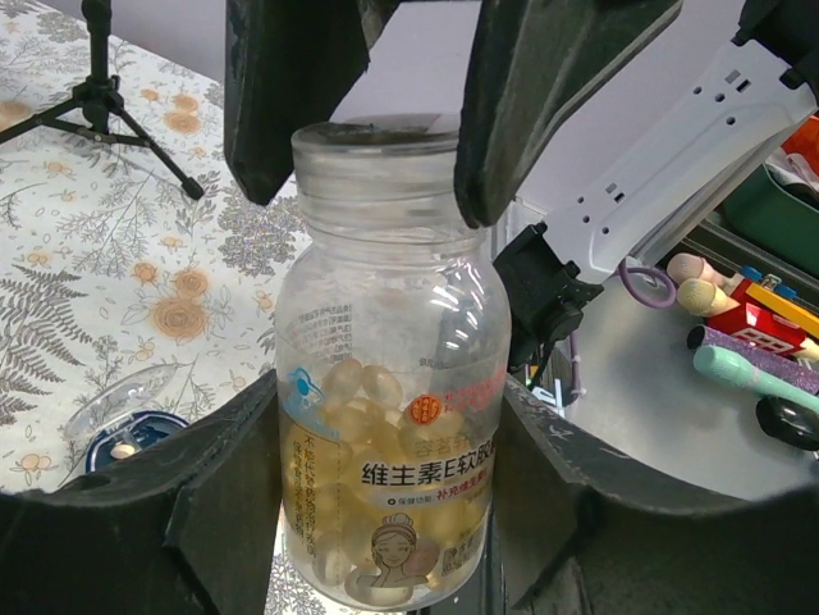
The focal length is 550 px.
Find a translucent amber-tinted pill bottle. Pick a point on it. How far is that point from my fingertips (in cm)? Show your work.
Where the fingertips would meet: pixel (387, 383), depth ≈ 14.9 cm
Translucent amber-tinted pill bottle: pixel (394, 320), depth ≈ 10.1 cm
Forward = object depth - fingertip depth = 10.1 - 14.9 = -4.8 cm
Right of the fingertips ≈ 0.2 cm
Down from the fingertips ≈ -1.7 cm
Straight-line distance = √(forward² + right² + down²) = √((-4.8)² + 0.2² + (-1.7)²) = 5.1 cm
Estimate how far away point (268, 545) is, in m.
0.12
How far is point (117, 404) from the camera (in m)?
0.40
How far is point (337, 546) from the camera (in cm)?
11.6
